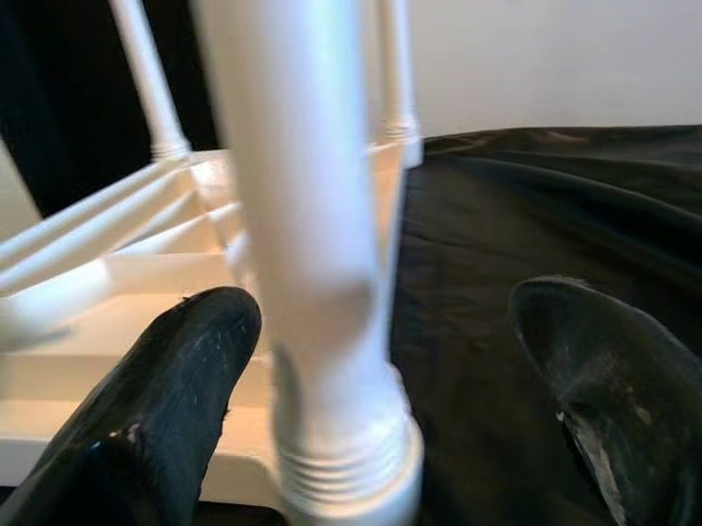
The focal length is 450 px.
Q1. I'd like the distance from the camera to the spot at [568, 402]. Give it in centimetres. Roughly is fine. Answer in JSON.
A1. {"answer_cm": 8}

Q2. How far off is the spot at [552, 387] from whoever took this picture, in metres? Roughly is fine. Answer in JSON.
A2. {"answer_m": 0.09}

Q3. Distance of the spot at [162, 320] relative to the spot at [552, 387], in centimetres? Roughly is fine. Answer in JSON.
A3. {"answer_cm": 8}

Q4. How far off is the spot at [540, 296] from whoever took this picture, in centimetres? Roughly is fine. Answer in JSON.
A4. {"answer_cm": 9}

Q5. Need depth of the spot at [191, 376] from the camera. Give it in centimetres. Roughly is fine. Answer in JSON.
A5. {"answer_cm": 7}

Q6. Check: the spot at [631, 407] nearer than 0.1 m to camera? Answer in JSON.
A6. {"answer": true}

